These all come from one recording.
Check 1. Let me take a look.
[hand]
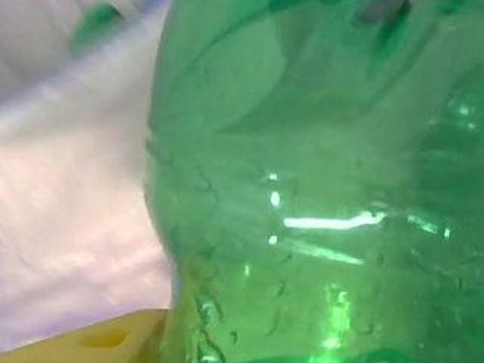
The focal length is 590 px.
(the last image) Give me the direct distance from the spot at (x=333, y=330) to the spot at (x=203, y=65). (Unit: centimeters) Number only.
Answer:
3.4
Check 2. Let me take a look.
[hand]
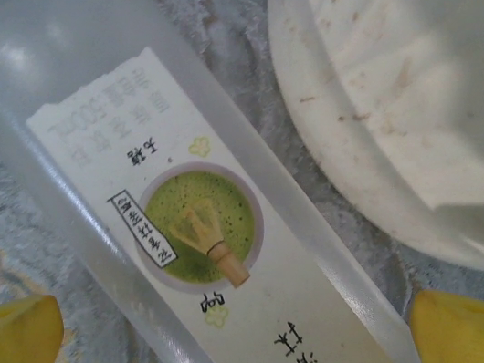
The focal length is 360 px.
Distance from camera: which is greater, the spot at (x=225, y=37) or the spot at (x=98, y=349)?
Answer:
spot at (x=225, y=37)
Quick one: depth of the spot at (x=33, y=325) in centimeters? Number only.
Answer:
8.2
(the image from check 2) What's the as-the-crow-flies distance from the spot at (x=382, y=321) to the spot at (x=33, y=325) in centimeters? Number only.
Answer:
8.5
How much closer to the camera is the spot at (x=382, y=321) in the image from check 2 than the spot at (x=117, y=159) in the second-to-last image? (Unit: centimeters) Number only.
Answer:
6.8
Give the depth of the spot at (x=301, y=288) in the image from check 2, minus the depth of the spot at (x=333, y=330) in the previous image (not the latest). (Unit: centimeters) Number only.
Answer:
2.2
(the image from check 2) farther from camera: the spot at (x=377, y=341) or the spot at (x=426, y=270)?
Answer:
spot at (x=426, y=270)
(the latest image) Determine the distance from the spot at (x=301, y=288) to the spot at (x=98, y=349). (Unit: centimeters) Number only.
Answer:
8.6
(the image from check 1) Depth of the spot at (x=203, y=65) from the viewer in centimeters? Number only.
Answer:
7.3
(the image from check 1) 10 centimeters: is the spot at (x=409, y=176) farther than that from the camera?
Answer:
no
